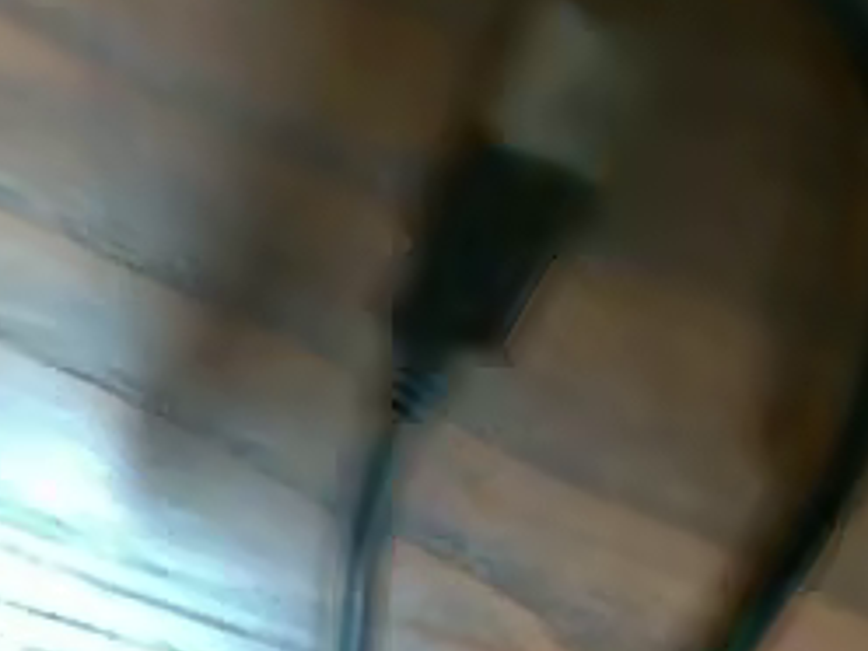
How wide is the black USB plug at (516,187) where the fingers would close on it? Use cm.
1.5
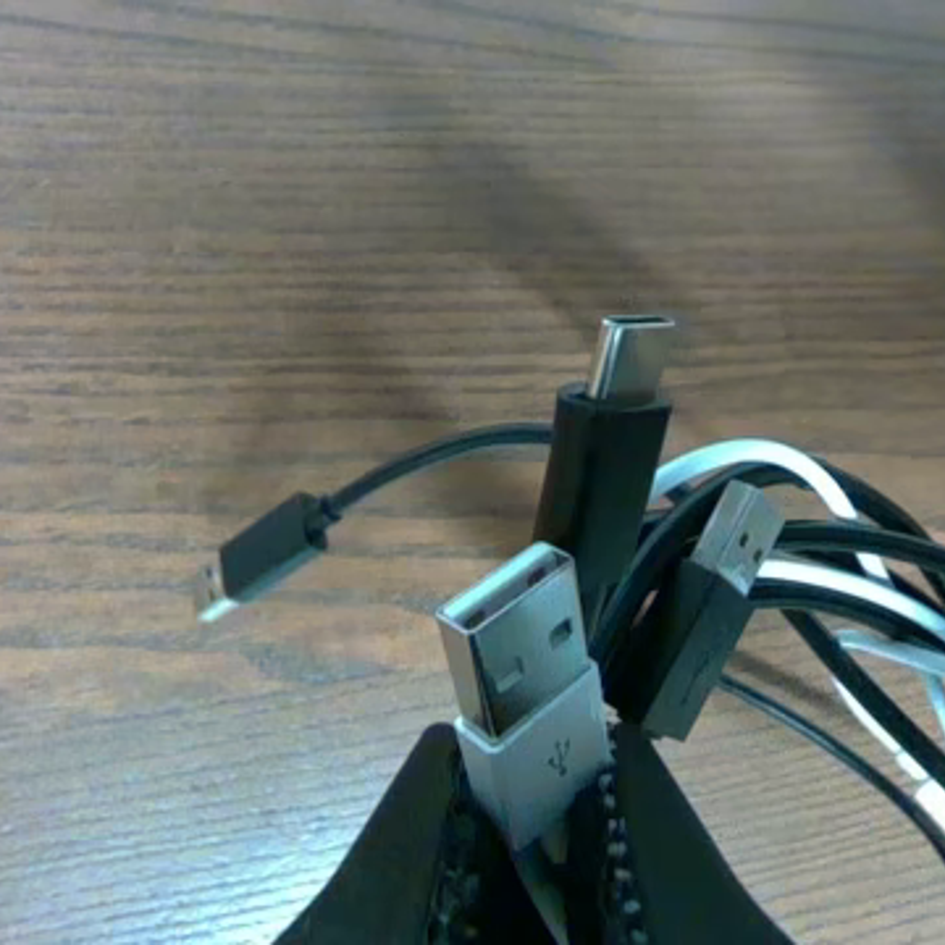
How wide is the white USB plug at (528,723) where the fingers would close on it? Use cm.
1.4
